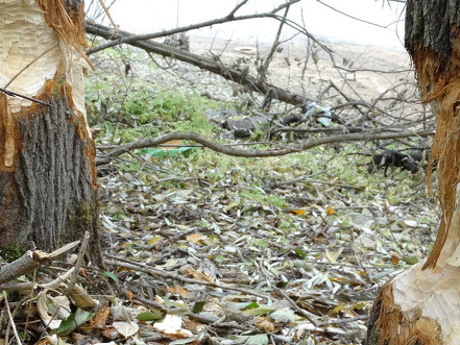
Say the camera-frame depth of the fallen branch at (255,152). 2.304 m
